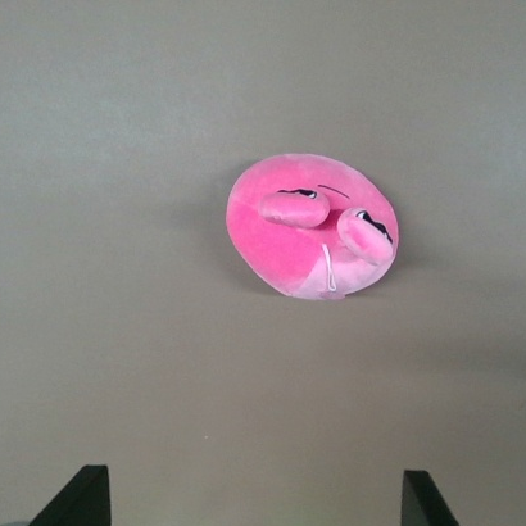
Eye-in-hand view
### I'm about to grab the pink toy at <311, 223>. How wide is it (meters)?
0.175

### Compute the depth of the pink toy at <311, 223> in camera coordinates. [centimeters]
43.2

